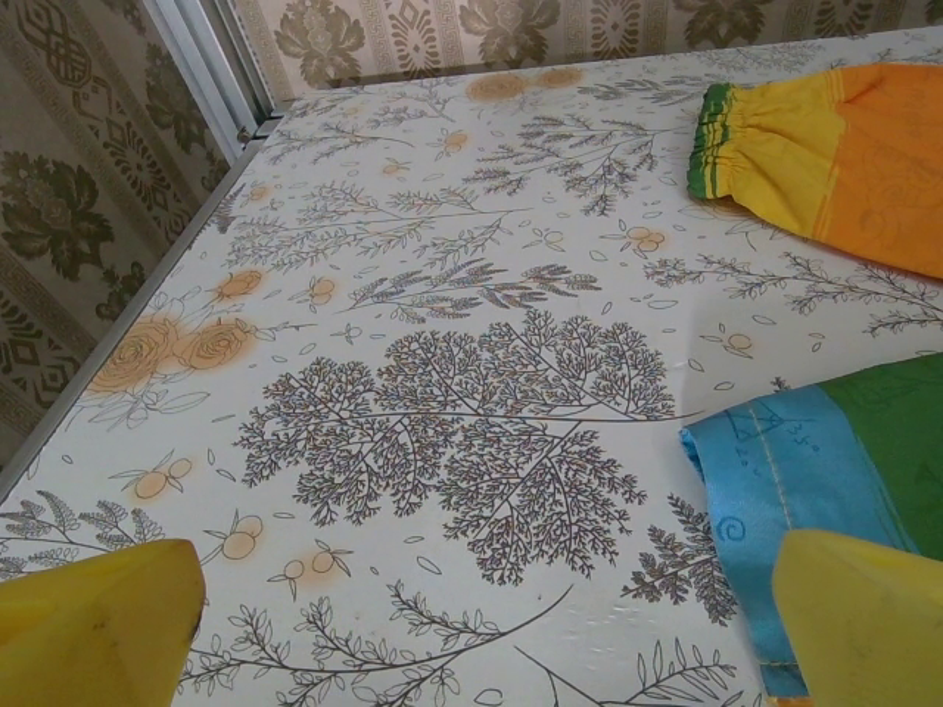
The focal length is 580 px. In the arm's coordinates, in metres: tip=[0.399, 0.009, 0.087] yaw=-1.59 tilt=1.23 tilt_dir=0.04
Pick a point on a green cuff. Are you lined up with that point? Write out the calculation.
Green cuff: at (713, 145)
Where the gripper would land if lowered vertically: (529, 683)
Gap right in the picture ≈ 0.098 m
Gap up in the picture ≈ 0.205 m
Picture right, in the arm's axes = (cos(yaw), sin(yaw)) = (cos(-1.59), sin(-1.59)) = (-0.019, -1.000)
Picture up, in the arm's axes = (-sin(yaw), cos(yaw)) = (1.000, -0.019)
Move = gap right · picture right + gap up · picture up = 0.098 · (-0.019, -1.000) + 0.205 · (1.000, -0.019) = (0.203, -0.102) m
Target = tip + move = (0.399, 0.009) + (0.203, -0.102) = (0.602, -0.093) m
Distance to move = √(0.203² + (-0.102)²) = 0.227 m
Lined up (within 0.02 m)? 0.227 ≥ 0.02, so no
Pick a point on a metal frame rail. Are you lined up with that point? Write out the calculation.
Metal frame rail: at (221, 74)
Where the gripper would land if lowered vertically: (529, 683)
Gap right in the picture ≈ -0.198 m
Gap up in the picture ≈ 0.398 m
Picture right, in the arm's axes = (cos(yaw), sin(yaw)) = (cos(-1.59), sin(-1.59)) = (-0.019, -1.000)
Picture up, in the arm's axes = (-sin(yaw), cos(yaw)) = (1.000, -0.019)
Move = gap right · picture right + gap up · picture up = -0.198 · (-0.019, -1.000) + 0.398 · (1.000, -0.019) = (0.402, 0.190) m
Target = tip + move = (0.399, 0.009) + (0.402, 0.190) = (0.801, 0.199) m
Distance to move = √(0.402² + 0.190²) = 0.445 m
Lined up (within 0.02 m)? 0.445 ≥ 0.02, so no
